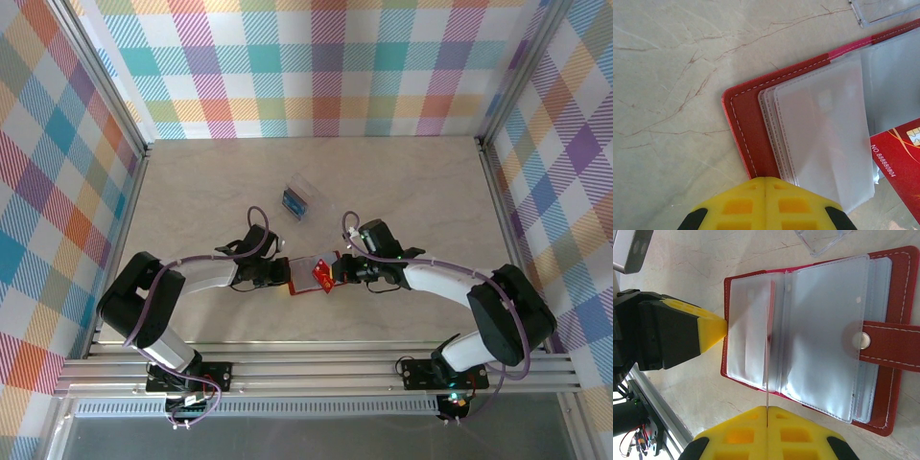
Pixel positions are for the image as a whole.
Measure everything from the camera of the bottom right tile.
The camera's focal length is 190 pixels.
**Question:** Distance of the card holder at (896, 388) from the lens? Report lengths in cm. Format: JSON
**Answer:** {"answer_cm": 10.4}

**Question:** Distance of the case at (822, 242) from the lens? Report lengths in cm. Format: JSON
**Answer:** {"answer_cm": 13.1}

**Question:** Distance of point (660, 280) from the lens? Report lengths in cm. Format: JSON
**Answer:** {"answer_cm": 32.1}

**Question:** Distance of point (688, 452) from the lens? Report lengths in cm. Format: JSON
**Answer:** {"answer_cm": 5.7}

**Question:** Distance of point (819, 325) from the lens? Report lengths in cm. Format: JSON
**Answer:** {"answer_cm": 12.3}

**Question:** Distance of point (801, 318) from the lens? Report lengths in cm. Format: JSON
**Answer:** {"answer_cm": 13.2}

